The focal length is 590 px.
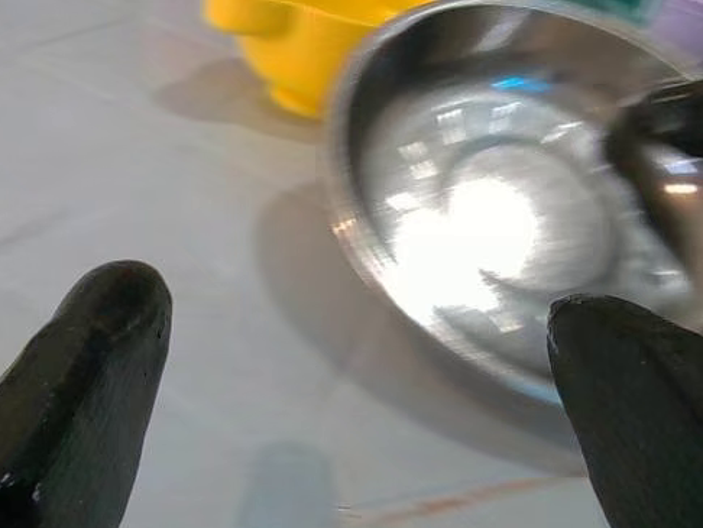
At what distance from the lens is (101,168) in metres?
0.22

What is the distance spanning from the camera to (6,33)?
0.30 m

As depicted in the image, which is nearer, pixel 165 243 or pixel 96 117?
pixel 165 243

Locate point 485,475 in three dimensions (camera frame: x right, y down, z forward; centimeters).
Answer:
(3.5, 5.5, 15.4)

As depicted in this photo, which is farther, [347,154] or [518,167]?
[518,167]

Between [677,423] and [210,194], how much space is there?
0.18 m

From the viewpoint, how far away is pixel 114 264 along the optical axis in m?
0.09

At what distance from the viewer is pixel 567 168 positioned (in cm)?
22.7

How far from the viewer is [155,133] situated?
0.25 metres

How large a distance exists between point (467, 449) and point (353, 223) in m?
0.07

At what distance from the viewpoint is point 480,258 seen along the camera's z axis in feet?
0.65

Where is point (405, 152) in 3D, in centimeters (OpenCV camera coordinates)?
(1.9, -4.0, 21.5)

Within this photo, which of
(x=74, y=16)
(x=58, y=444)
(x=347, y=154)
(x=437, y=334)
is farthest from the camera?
(x=74, y=16)

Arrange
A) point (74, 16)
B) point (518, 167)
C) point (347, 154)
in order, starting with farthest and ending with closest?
point (74, 16), point (518, 167), point (347, 154)

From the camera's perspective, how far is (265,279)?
7.55 inches

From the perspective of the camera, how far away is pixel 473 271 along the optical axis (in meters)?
0.19

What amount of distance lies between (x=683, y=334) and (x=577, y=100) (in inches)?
6.86

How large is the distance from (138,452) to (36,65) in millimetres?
260

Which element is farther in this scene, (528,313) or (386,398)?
(528,313)

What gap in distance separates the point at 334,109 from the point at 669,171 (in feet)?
0.39

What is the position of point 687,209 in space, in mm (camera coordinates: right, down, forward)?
(115, -19, 207)

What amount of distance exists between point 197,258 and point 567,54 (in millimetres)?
159

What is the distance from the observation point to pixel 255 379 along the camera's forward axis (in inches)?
6.21
